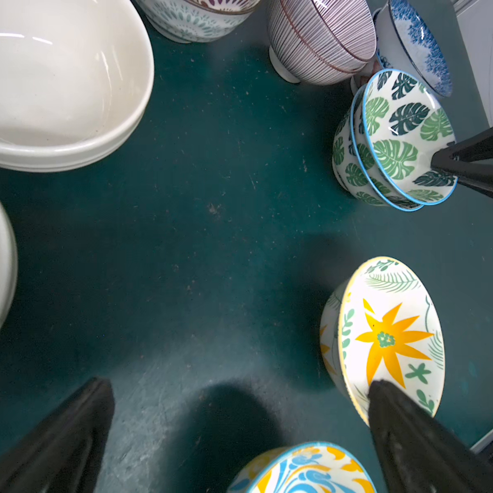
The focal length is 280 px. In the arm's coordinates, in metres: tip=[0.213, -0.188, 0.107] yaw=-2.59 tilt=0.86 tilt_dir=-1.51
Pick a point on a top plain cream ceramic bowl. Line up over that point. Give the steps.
Top plain cream ceramic bowl: at (27, 79)
Going straight down, the gripper lands at: (169, 361)
Error right in the picture ≈ -0.098 m
Error up in the picture ≈ 0.157 m
Picture right, in the arm's axes = (cos(yaw), sin(yaw)) = (cos(-2.59), sin(-2.59)) = (-0.852, -0.524)
Picture up, in the arm's axes = (-sin(yaw), cos(yaw)) = (0.524, -0.852)
Move = error right * picture right + error up * picture up = -0.098 * (-0.852, -0.524) + 0.157 * (0.524, -0.852) = (0.166, -0.082) m
Goal = tip + move = (0.213, -0.188) + (0.166, -0.082) = (0.379, -0.270) m
Length of the move = sqrt(0.166^2 + (-0.082)^2) = 0.185 m
Already lined up (within 0.02 m)? 0.185 >= 0.02, so no
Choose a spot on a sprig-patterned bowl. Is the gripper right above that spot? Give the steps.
Sprig-patterned bowl: at (380, 331)
Going straight down, the gripper lands at: (169, 361)
Error right in the picture ≈ 0.185 m
Error up in the picture ≈ 0.014 m
Picture right, in the arm's axes = (cos(yaw), sin(yaw)) = (cos(-2.59), sin(-2.59)) = (-0.852, -0.524)
Picture up, in the arm's axes = (-sin(yaw), cos(yaw)) = (0.524, -0.852)
Move = error right * picture right + error up * picture up = 0.185 * (-0.852, -0.524) + 0.014 * (0.524, -0.852) = (-0.150, -0.109) m
Goal = tip + move = (0.213, -0.188) + (-0.150, -0.109) = (0.063, -0.297) m
Length of the move = sqrt((-0.150)^2 + (-0.109)^2) = 0.185 m
Lined up (within 0.02 m)? 0.185 >= 0.02, so no
